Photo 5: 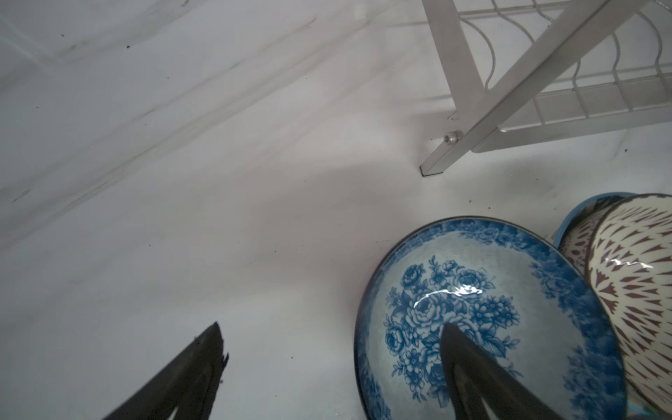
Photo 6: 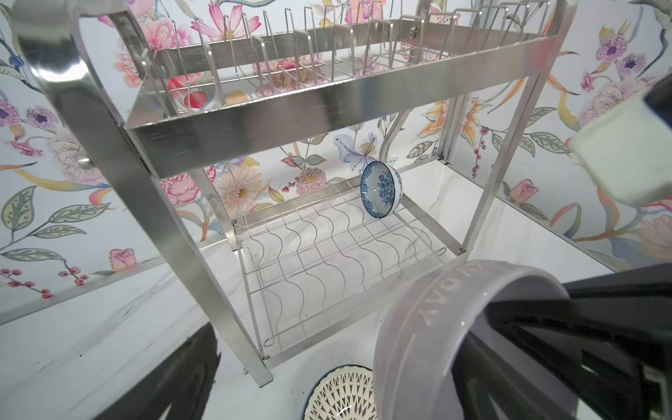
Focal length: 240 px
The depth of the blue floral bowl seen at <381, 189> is 57 centimetres.
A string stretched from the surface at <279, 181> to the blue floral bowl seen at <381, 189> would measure 26 centimetres.
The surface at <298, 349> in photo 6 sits 34 centimetres from the camera.
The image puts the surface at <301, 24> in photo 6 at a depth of 45 centimetres.
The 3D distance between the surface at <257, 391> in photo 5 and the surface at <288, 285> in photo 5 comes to 7 centimetres.
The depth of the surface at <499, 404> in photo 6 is 7 centimetres.
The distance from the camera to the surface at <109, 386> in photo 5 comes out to 17 centimetres.
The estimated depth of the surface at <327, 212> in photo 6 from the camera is 56 centimetres.
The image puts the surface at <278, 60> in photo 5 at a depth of 23 centimetres.
